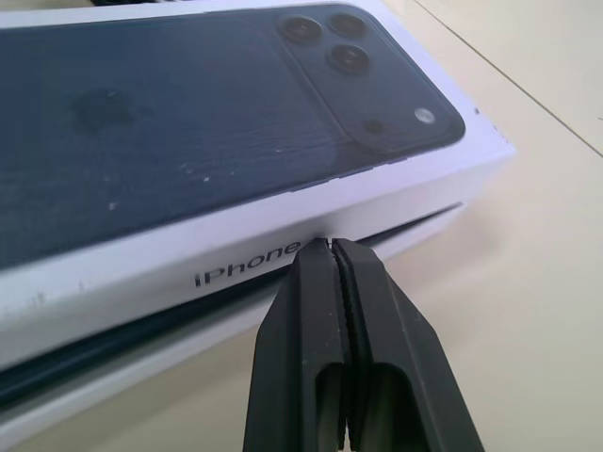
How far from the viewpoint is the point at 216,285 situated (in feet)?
0.314

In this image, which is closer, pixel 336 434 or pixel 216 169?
pixel 336 434

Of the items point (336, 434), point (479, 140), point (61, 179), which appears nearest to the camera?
point (336, 434)

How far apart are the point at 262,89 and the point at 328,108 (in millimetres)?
21

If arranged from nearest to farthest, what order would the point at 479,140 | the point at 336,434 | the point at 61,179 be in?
the point at 336,434 → the point at 61,179 → the point at 479,140

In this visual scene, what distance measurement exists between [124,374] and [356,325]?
6.7cm

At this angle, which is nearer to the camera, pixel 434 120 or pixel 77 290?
pixel 77 290

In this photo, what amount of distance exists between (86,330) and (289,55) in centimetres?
10.2

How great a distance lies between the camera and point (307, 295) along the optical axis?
6.9 cm

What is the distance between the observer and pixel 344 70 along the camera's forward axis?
4.99 inches

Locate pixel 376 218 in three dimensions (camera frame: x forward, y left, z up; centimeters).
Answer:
(10.8, -2.3, 0.2)

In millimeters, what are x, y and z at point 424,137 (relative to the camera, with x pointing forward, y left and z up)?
(115, -39, 27)

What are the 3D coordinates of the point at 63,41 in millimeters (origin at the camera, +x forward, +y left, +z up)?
(107, 68, 53)

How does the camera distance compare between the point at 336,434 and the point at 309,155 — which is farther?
the point at 309,155

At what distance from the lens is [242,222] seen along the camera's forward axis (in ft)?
0.282

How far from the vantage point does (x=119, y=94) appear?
4.00 inches

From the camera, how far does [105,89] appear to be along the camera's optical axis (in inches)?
4.00

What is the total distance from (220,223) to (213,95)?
0.044 metres

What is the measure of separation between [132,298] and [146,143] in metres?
0.039

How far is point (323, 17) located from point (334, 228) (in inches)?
3.57

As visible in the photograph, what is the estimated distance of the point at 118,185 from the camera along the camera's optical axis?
8.6cm

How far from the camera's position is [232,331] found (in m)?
0.112

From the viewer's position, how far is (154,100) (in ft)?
0.336
